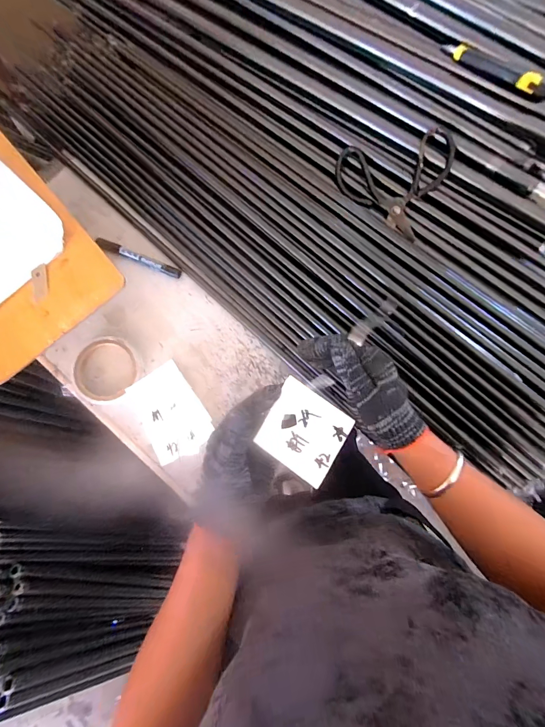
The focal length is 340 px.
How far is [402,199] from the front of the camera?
519mm

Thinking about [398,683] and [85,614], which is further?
[85,614]

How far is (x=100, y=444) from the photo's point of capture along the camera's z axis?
720 mm

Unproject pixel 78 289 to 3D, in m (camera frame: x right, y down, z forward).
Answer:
(-0.233, -0.089, 0.411)

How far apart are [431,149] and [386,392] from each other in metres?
0.396

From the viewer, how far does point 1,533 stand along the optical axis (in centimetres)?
53.3

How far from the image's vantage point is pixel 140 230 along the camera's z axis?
0.538m

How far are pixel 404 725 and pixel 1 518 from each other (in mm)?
617

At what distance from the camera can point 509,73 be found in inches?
18.19

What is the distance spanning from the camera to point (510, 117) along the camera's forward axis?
0.484 metres

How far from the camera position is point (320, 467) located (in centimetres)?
34.2

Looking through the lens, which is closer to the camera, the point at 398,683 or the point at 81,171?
the point at 398,683

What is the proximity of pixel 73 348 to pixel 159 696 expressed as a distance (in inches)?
17.00

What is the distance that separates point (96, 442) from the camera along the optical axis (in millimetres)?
716

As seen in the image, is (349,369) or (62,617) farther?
(62,617)

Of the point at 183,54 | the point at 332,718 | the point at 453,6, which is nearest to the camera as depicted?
the point at 332,718

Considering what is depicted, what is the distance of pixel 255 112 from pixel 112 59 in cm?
24.1

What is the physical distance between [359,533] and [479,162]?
534 millimetres

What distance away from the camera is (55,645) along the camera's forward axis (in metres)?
0.541

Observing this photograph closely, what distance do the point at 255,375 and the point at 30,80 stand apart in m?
0.598

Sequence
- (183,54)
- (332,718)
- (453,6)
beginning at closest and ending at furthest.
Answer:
(332,718) → (453,6) → (183,54)

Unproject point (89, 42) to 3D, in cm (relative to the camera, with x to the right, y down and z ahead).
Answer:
(-29.4, -51.5, 55.0)

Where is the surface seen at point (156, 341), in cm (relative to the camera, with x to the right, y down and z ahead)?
(-17.5, -3.3, 51.3)
